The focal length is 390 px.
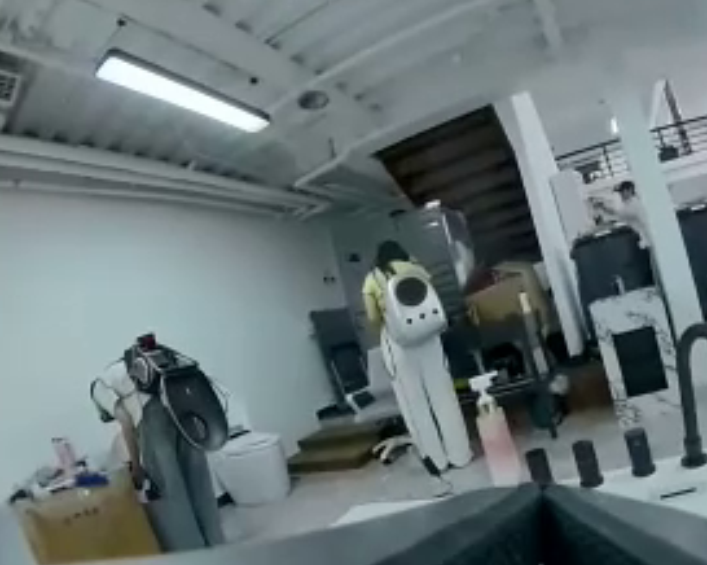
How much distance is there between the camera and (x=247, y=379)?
12.616 ft

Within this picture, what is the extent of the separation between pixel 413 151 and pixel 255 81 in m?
1.712

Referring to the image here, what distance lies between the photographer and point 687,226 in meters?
2.181

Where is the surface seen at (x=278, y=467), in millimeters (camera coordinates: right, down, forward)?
(-657, 1398, 3097)

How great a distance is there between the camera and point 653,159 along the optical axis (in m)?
2.167

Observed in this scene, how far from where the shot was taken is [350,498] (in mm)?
2628

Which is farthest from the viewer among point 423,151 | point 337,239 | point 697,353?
point 337,239

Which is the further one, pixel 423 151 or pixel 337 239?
pixel 337 239

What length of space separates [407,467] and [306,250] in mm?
2845

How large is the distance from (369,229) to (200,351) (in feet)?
8.374

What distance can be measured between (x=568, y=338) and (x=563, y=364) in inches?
8.63

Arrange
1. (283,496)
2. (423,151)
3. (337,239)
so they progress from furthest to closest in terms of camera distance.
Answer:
(337,239), (423,151), (283,496)

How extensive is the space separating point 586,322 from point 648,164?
55.35 inches

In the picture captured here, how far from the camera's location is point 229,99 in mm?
2530

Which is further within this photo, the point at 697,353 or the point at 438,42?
the point at 438,42

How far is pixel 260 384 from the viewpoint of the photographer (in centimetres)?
393.3

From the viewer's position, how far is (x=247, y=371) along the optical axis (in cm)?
387.5

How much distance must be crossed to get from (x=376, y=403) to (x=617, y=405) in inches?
79.46

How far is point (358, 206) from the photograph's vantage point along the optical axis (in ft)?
16.740

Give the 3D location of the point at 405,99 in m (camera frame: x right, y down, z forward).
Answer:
(0.353, -1.579, 3.317)

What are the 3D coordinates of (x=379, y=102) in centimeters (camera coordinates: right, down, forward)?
(14.1, -157.9, 343.8)

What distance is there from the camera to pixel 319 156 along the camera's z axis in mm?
4044

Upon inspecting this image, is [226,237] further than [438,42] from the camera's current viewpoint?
Yes
